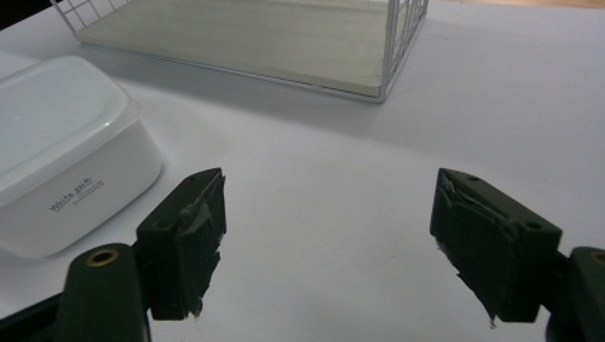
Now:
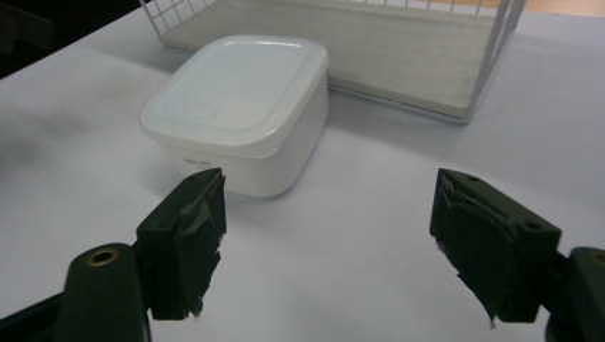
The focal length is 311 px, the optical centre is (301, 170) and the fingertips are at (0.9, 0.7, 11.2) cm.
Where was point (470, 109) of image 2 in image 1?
[383, 87]
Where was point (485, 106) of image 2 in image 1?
[401, 84]
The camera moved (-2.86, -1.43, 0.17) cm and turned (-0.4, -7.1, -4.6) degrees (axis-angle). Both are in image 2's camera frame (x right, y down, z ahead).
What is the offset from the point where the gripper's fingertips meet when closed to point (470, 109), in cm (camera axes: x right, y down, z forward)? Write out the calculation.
In image 1: (383, 87)
Lens distortion: small
Corrected for the turn = (383, 87) rotated by (0.4, 7.1, 4.6) degrees = (433, 90)
Parallax in x = 433 - 470 = -37 px
Pixels from centre = 433 - 301 = 132 px
Depth = (focal length * move right - pixels from centre * move ahead) / parallax = (311 * (-2.86) - 132 * 0.17) / (-37) = (-889.46 - 22.44) / (-37) = -911.9 / (-37) = 24.6 cm
Right of the camera = (x - centre x) * depth / focal length = (470 - 301) * 24.6 / 311 = 13.4 cm
Down from the camera = (y - centre y) * depth / focal length = (109 - 170) * 24.6 / 311 = -4.8 cm
From the fingertips = (right, down, depth) - fingertips = (13.4, -4.8, 24.6) - (0.9, 0.7, 11.2) = (12.5, -5.5, 13.4) cm
Between the fingers? no
